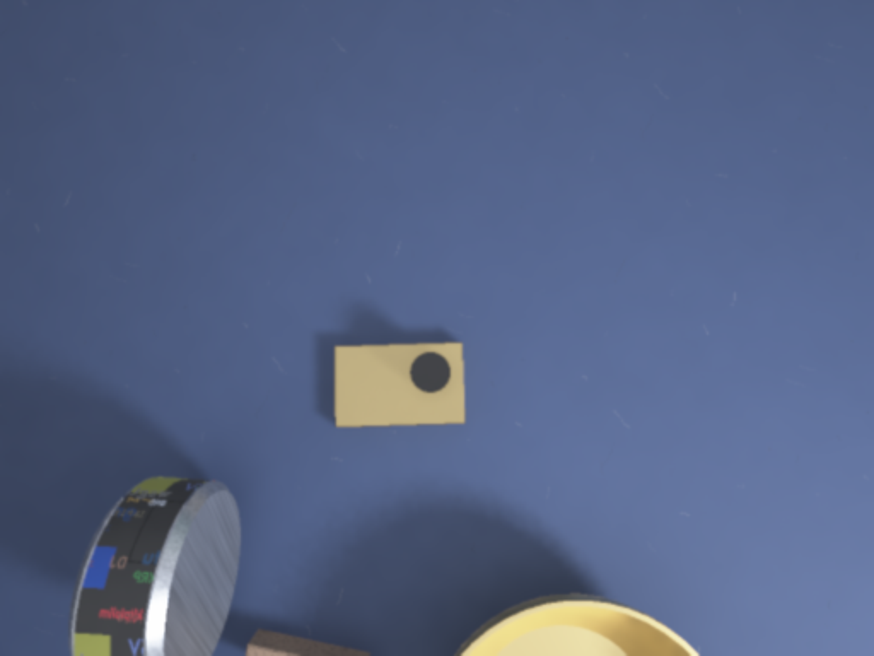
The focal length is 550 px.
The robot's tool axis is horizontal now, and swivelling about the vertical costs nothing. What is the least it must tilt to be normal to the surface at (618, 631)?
about 51°
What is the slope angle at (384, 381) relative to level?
about 0°
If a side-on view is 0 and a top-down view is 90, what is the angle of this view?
about 84°
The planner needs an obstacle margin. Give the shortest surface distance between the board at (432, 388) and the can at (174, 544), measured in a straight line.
about 5.7 centimetres
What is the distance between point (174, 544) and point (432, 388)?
about 12.4 centimetres
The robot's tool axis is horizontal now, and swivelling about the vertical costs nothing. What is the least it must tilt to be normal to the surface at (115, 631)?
about 87°
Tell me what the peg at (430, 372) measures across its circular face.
about 2.0 centimetres
